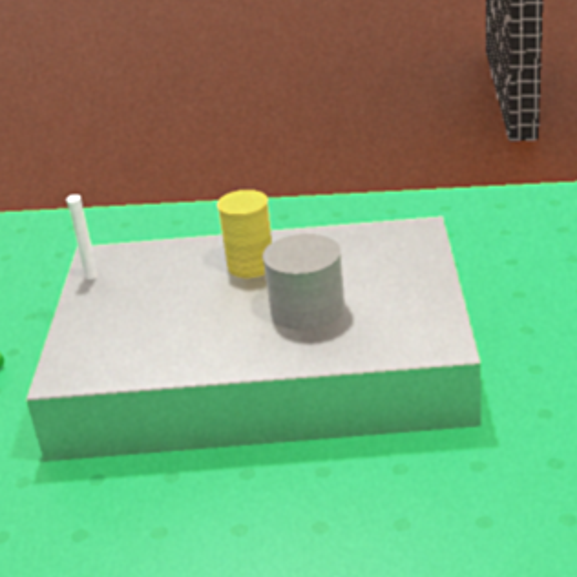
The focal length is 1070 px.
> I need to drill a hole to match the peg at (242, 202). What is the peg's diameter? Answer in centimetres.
approximately 2 centimeters
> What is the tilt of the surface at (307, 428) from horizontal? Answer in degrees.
approximately 90 degrees
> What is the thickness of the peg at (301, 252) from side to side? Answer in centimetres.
approximately 3 centimeters
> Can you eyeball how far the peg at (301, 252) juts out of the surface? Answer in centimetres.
approximately 3 centimeters
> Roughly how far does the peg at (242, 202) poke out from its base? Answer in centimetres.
approximately 3 centimeters
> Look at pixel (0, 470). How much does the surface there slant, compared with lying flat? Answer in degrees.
approximately 0 degrees
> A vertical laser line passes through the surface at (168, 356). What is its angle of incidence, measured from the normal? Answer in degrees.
approximately 0 degrees
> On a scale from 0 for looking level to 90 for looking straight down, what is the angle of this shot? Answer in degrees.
approximately 32 degrees
